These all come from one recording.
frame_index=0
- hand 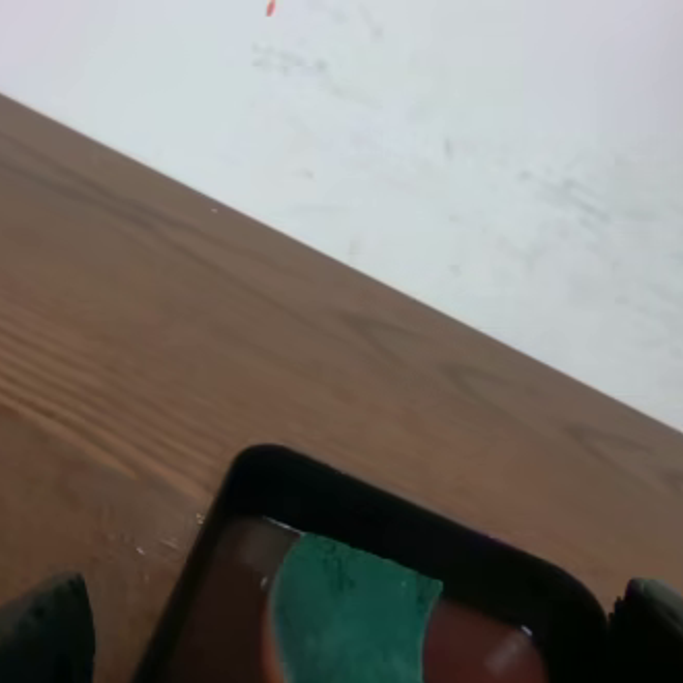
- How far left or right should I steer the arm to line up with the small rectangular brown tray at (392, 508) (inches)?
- 0.6 inches right
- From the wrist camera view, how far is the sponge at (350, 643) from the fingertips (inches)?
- 6.7 inches
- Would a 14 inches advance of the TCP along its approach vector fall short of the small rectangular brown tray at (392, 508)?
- nope
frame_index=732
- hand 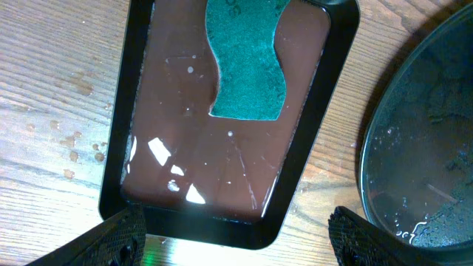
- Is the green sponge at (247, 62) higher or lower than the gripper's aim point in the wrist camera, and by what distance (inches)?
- 1.4 inches up
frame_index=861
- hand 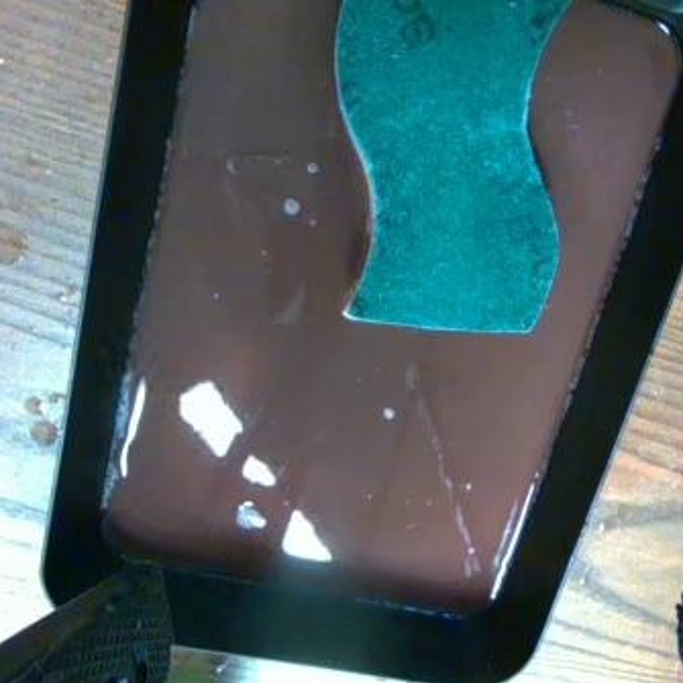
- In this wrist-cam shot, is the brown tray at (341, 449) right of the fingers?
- nope
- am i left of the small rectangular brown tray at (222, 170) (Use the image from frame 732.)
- nope
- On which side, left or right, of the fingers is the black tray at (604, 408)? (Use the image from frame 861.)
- right
